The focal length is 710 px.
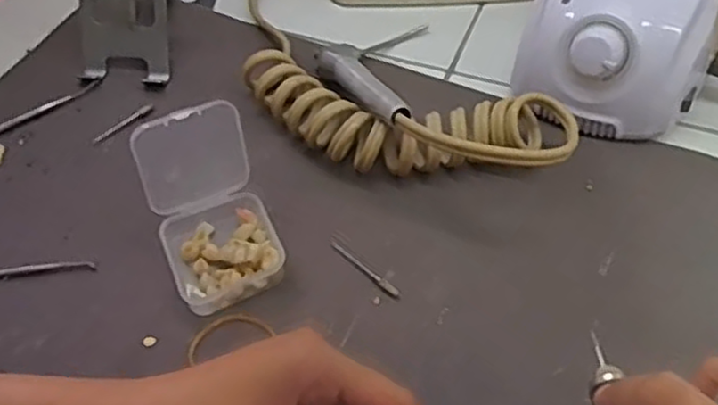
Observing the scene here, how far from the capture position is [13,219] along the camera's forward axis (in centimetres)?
40.1

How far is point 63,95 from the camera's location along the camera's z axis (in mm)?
467

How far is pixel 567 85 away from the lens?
0.414 m

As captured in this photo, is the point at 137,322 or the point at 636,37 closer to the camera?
the point at 137,322

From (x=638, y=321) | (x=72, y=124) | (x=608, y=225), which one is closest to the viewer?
(x=638, y=321)

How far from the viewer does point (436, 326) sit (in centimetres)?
35.4

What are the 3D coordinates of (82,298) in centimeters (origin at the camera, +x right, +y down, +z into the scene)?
(-14.4, 5.0, 37.0)

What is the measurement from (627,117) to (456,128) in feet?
0.336

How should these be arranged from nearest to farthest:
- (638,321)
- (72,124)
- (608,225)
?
(638,321), (608,225), (72,124)

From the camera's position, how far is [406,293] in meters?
0.366

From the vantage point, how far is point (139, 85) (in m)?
0.470

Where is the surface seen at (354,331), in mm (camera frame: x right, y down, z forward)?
(-2, 64, 355)

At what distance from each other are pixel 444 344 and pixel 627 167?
0.520 feet

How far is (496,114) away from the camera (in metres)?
0.398

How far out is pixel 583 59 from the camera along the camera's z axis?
39.2cm

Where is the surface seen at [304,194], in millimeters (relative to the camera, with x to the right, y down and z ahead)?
(-31, -4, 405)

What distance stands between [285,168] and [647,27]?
21.7 centimetres

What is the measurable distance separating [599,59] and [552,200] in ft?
0.265

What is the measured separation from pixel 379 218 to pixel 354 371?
5.09 inches

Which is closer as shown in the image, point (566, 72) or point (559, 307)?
point (559, 307)

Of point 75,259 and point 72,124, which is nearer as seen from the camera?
point 75,259

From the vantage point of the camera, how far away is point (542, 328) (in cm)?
35.2

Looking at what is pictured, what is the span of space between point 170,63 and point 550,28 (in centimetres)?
24.6
